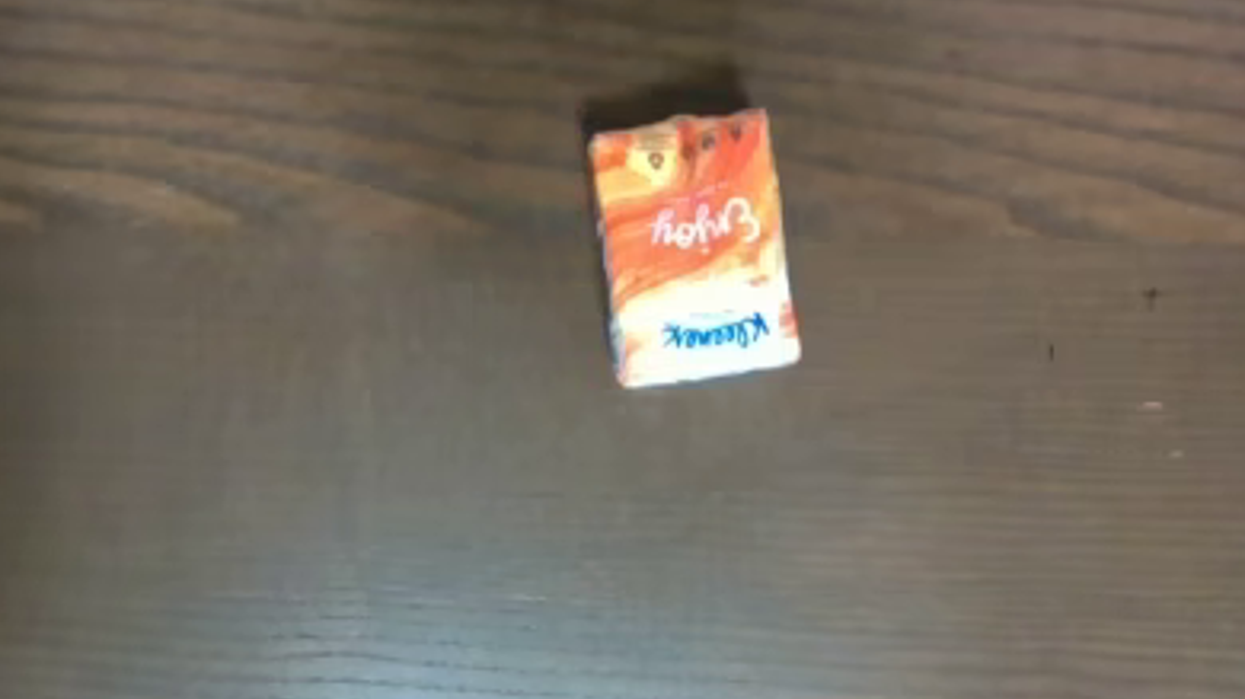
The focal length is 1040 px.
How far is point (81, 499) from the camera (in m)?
0.317
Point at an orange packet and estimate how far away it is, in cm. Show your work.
Pixel: (684, 167)
Edge pixels: (675, 120), (710, 376)
Apparent size = sqrt((710 - 675)^2 + (376 - 120)^2) = 258 px
Real size ≈ 7.5 cm
Distance = focal length * real size / apparent size = 1040 * 7.5 / 258 = 30.2 cm
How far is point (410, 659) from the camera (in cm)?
32.3
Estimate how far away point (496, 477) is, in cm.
32.3
